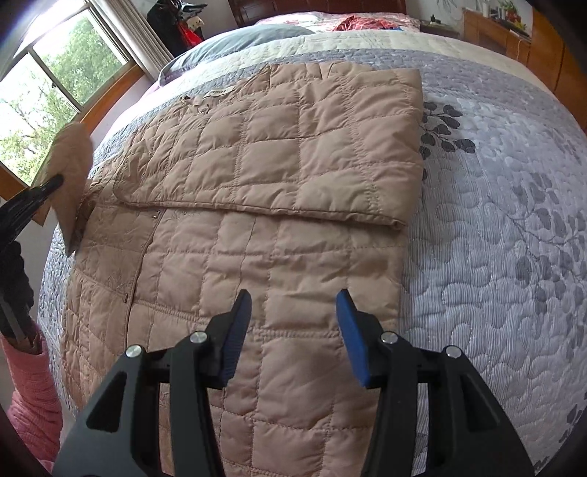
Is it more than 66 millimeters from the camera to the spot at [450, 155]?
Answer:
yes
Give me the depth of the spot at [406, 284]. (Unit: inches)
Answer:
~5.3 inches
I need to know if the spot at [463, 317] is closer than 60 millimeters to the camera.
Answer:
no
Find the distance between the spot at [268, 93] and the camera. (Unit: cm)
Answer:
~24.9 centimeters
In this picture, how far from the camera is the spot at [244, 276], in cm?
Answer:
~15.2 centimeters
